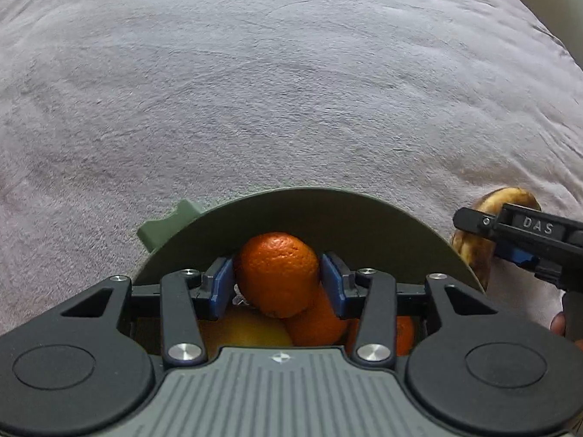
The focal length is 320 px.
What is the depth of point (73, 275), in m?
0.184
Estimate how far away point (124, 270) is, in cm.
19.4
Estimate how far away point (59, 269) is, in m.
0.183
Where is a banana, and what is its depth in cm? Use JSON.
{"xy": [476, 251], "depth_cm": 21.0}
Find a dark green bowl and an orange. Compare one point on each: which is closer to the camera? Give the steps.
Dark green bowl: at (370, 233), depth ≈ 17.3 cm
Orange: at (277, 268), depth ≈ 13.2 cm
Comparison: 13.2 < 17.3
Closer: orange
